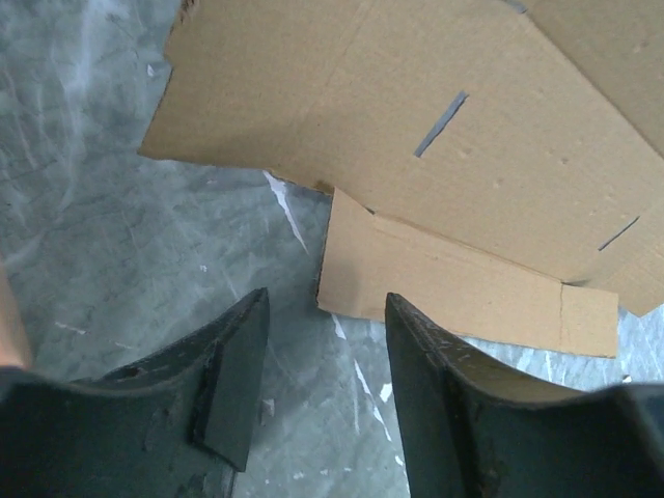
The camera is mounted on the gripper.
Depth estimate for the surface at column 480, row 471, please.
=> In camera coordinates, the surface at column 480, row 471 has a depth of 64 mm.
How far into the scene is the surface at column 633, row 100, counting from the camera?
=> Seen from the camera, the surface at column 633, row 100 lies at a depth of 163 mm.
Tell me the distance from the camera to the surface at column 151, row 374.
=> The camera sees the surface at column 151, row 374 at a depth of 76 mm.
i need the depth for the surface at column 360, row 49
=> From the lens, the surface at column 360, row 49 is about 125 mm away.
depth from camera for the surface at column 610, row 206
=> The camera sees the surface at column 610, row 206 at a depth of 218 mm.
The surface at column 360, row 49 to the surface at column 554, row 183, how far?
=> The vector from the surface at column 360, row 49 to the surface at column 554, row 183 has a length of 125 mm.
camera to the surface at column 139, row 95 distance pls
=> Looking through the camera, the surface at column 139, row 95 is about 142 mm away.
